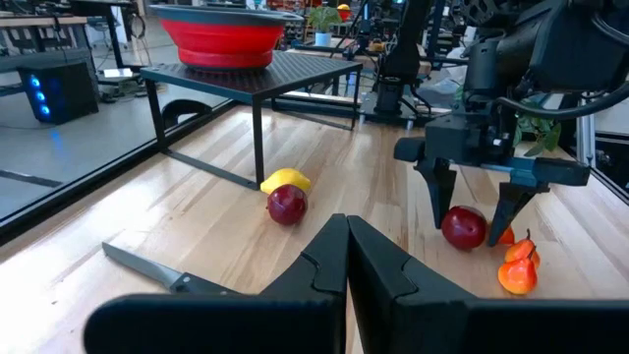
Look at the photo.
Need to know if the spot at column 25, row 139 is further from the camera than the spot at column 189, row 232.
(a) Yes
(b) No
a
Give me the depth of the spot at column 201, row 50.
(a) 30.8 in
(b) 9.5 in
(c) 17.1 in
c
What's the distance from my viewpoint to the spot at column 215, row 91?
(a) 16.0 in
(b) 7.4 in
a
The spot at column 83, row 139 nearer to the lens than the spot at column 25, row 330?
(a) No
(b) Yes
a
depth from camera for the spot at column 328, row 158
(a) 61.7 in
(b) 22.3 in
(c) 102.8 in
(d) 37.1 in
b
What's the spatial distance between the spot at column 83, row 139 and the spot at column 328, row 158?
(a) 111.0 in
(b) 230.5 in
a
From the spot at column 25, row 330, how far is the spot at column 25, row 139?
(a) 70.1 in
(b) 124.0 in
b
